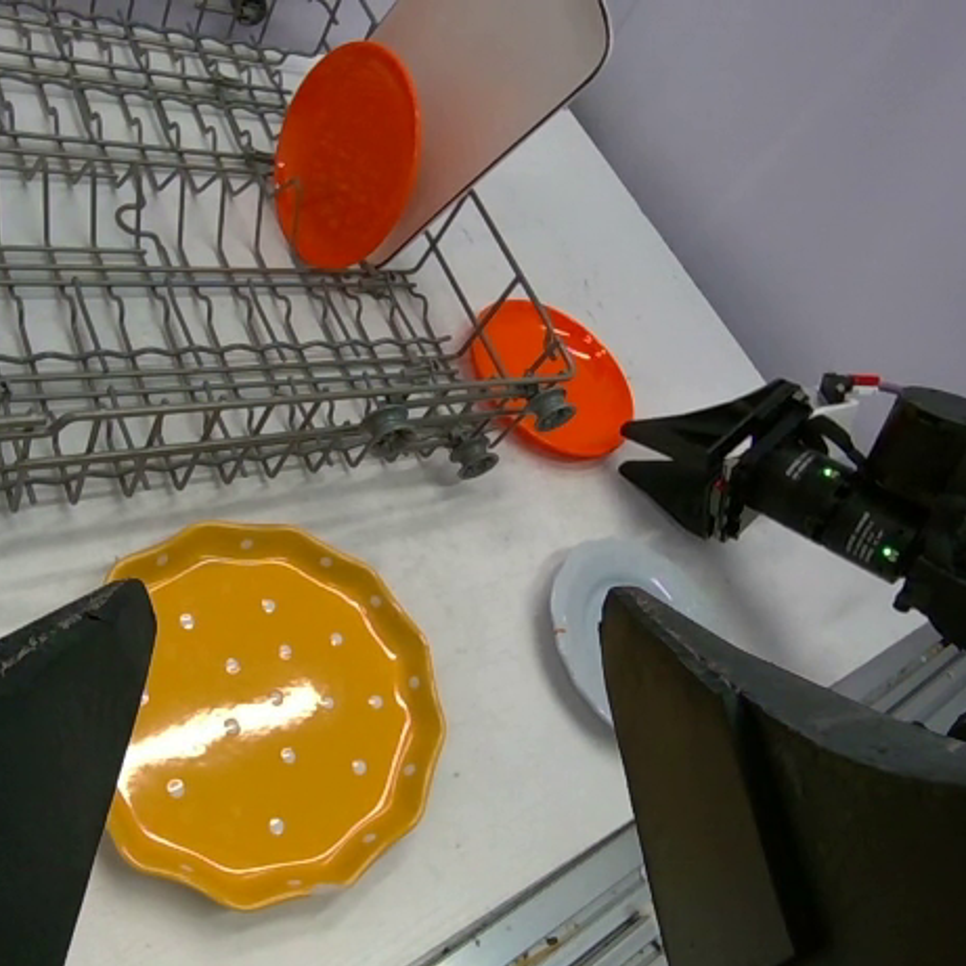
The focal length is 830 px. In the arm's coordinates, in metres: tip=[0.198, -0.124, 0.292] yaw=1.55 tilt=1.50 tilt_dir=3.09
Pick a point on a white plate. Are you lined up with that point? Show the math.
White plate: pixel (596, 566)
Going straight down, the gripper lands at: (104, 878)
Offset right in the picture ~ 0.278 m
Offset up in the picture ~ 0.220 m
Picture right, in the arm's axes = (cos(yaw), sin(yaw)) = (cos(1.55), sin(1.55)) = (0.021, 1.000)
Picture up, in the arm's axes = (-sin(yaw), cos(yaw)) = (-1.000, 0.021)
Move = offset right * picture right + offset up * picture up = 0.278 * (0.021, 1.000) + 0.220 * (-1.000, 0.021) = (-0.214, 0.283) m
Target = tip + move = (0.198, -0.124) + (-0.214, 0.283) = (-0.016, 0.159) m
Distance to move = sqrt((-0.214)**2 + 0.283**2) = 0.355 m
Lined up (within 0.02 m)? 0.355 >= 0.02, so no
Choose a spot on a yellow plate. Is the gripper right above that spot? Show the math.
Yellow plate: pixel (288, 732)
Going straight down, the gripper lands at: (104, 878)
Offset right in the picture ~ 0.074 m
Offset up in the picture ~ 0.076 m
Picture right, in the arm's axes = (cos(yaw), sin(yaw)) = (cos(1.55), sin(1.55)) = (0.021, 1.000)
Picture up, in the arm's axes = (-sin(yaw), cos(yaw)) = (-1.000, 0.021)
Move = offset right * picture right + offset up * picture up = 0.074 * (0.021, 1.000) + 0.076 * (-1.000, 0.021) = (-0.074, 0.076) m
Target = tip + move = (0.198, -0.124) + (-0.074, 0.076) = (0.124, -0.048) m
Distance to move = sqrt((-0.074)**2 + 0.076**2) = 0.106 m
Lined up (within 0.02 m)? 0.106 >= 0.02, so no
